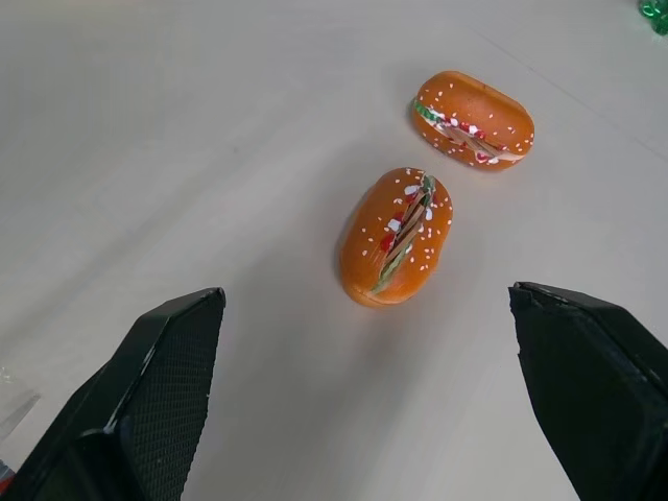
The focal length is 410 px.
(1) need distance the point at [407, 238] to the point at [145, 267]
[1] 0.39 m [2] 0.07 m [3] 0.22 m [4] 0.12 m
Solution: [4] 0.12 m
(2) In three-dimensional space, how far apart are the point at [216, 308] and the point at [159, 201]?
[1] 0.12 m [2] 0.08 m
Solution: [1] 0.12 m
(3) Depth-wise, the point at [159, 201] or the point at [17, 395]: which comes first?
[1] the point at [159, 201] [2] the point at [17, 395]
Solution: [2] the point at [17, 395]
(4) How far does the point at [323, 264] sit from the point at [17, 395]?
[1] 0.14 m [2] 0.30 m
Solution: [1] 0.14 m
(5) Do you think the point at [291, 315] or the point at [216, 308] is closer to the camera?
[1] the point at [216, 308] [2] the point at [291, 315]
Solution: [1] the point at [216, 308]
